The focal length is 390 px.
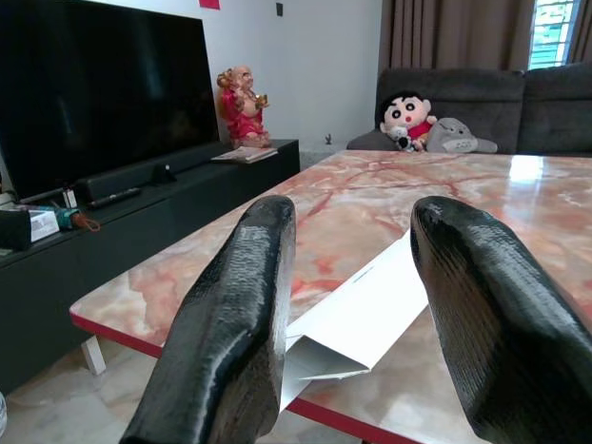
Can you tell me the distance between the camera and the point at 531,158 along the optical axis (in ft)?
2.97

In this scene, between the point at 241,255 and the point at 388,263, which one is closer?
the point at 241,255

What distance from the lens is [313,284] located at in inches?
17.25

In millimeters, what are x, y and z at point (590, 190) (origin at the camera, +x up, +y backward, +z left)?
(56, -673, -520)

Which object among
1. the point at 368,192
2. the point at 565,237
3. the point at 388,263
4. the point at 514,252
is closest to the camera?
the point at 514,252

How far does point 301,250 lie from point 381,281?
173mm

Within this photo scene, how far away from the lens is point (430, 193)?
2.322ft

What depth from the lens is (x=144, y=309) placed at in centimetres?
42.4

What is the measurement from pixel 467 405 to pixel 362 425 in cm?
22.6

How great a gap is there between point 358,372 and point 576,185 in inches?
26.22

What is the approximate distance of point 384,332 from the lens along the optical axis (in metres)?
0.30

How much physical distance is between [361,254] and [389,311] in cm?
17.6

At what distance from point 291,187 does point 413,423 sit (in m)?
0.59

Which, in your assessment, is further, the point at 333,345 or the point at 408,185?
the point at 408,185

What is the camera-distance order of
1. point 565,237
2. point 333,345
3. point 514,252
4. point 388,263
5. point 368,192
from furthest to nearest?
point 368,192 > point 565,237 > point 388,263 > point 333,345 > point 514,252

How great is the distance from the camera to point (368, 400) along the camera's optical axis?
28.7 centimetres

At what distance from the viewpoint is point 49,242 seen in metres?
1.04

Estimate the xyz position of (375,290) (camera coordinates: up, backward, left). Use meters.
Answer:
(-0.063, -0.357, -0.074)

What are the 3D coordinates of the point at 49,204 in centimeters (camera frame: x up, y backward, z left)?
(5.8, -128.5, 82.1)

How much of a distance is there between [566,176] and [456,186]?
237 mm

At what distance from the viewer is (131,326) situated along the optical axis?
0.40m

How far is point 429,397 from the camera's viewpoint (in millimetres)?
285

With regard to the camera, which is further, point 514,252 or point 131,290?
point 131,290
